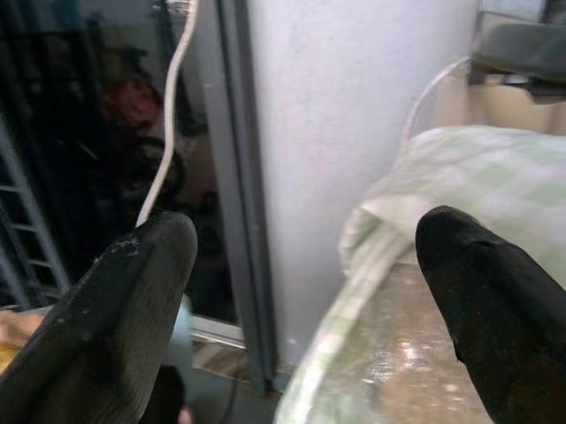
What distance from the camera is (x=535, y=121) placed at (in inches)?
15.36

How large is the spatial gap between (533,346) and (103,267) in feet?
0.251

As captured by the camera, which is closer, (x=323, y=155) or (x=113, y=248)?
(x=113, y=248)

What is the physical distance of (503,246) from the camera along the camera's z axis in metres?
0.077

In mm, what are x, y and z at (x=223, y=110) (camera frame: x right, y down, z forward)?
(-120, -188, 688)

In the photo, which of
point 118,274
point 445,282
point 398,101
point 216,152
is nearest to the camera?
point 118,274

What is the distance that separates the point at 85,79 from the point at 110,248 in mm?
1029

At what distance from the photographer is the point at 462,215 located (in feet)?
0.322

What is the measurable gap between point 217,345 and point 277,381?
282mm

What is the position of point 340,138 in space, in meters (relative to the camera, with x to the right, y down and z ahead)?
(0.103, -0.135, 0.684)

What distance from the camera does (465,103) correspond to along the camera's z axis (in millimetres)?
422

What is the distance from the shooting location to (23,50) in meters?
0.913

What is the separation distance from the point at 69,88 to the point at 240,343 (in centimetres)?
89.4

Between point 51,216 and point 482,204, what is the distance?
118.6 cm

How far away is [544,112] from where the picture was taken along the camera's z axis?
386 mm

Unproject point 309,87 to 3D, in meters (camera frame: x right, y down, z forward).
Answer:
(0.043, -0.226, 0.663)

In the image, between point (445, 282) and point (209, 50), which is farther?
point (209, 50)

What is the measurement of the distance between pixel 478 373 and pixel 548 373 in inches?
0.72

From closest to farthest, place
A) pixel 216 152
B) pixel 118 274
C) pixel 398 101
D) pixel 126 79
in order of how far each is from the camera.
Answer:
1. pixel 118 274
2. pixel 398 101
3. pixel 216 152
4. pixel 126 79

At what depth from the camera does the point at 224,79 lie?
25.80 inches

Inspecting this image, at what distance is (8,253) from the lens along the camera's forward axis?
45.29 inches

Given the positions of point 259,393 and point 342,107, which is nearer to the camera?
point 342,107

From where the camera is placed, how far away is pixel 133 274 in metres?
0.065
